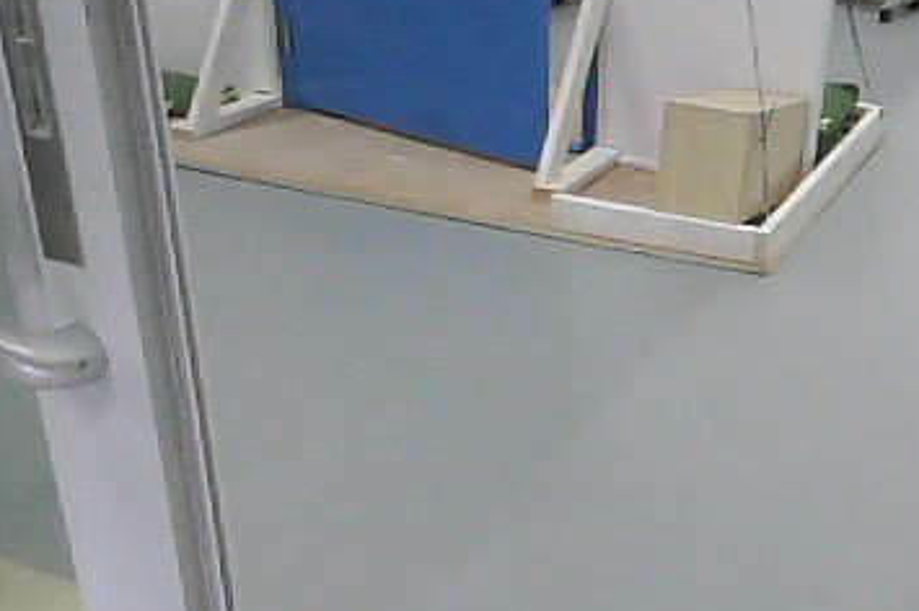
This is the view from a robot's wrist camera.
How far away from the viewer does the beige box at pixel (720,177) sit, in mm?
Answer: ~2783 mm.
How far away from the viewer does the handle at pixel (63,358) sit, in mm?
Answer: ~621 mm.
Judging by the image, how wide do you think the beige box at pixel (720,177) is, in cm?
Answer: ~28.9 cm.
